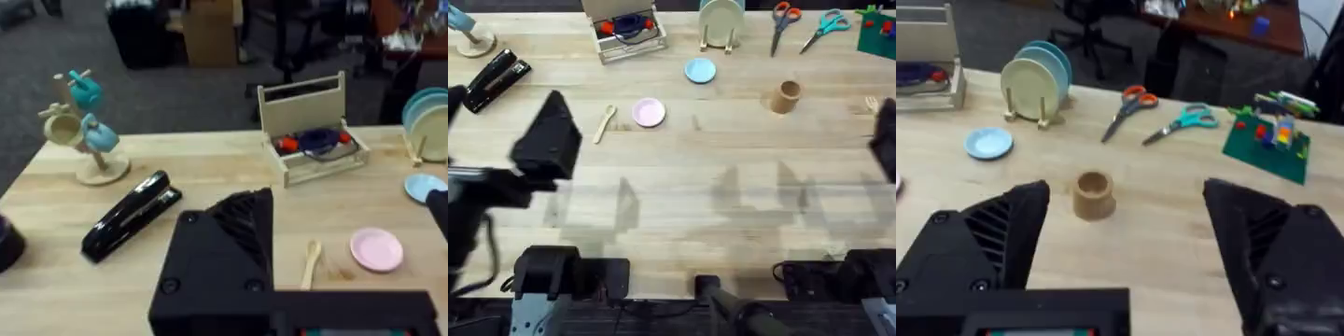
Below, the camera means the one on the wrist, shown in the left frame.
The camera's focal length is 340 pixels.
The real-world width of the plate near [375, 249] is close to eighty millimetres.
